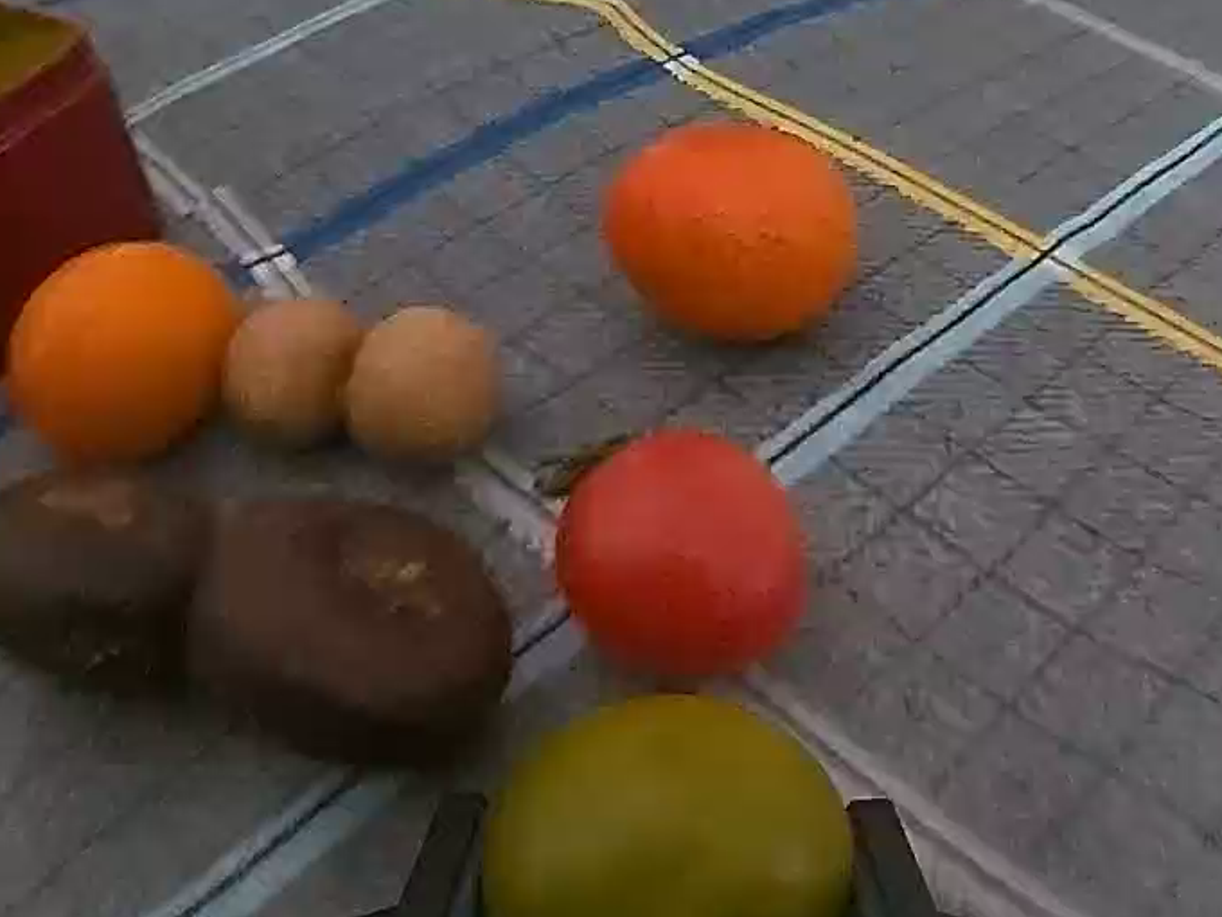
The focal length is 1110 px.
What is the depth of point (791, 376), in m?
0.18
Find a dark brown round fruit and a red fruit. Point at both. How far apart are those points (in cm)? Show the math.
Dark brown round fruit: at (351, 624), depth ≈ 12.3 cm
Red fruit: at (680, 551), depth ≈ 13.0 cm
Gap in the image plane ≈ 3.8 cm
Depth gap = 13.0 − 12.3 = 0.7 cm
Distance = √(gap in the image plane² + depth gap²) = √(3.8² + 0.7²) = 3.9 cm
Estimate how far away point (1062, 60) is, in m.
0.25
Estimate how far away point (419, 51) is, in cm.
26.0
